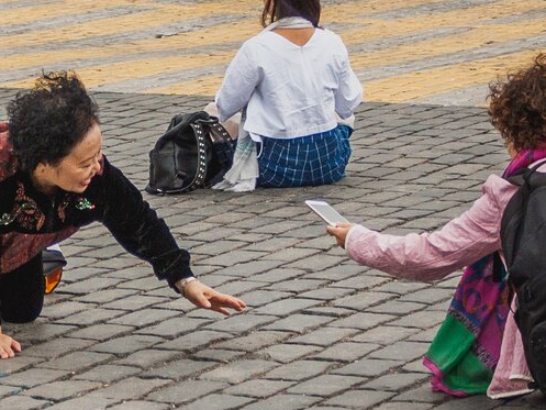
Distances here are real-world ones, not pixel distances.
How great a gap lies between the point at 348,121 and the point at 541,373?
3.60 metres

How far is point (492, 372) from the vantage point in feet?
16.7

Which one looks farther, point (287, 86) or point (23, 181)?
point (287, 86)

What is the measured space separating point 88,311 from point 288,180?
1.96 m

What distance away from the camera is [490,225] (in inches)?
197

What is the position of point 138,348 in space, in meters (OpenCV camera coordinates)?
(-0.42, 0.45, 5.83)

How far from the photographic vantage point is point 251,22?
1321cm

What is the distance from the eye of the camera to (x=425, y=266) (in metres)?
5.12

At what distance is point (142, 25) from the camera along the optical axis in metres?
13.3

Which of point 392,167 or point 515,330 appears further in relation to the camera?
point 392,167

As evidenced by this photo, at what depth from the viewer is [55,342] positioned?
19.5 feet

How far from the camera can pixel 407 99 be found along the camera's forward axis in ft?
32.6

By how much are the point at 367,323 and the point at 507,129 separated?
46.6 inches

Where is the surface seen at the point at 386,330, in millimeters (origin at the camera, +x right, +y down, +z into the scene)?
(358, 396, 5889)

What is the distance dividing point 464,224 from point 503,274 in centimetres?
17

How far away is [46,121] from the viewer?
17.2ft

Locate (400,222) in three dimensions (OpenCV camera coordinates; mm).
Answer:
(499, 69, 7297)

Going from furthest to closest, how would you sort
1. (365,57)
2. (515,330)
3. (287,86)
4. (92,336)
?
(365,57)
(287,86)
(92,336)
(515,330)

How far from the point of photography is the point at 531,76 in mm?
4954

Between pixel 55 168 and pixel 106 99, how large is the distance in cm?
501

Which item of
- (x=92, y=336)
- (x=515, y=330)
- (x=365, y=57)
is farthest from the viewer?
(x=365, y=57)

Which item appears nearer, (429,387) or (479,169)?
(429,387)

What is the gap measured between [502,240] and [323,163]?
3.18 metres
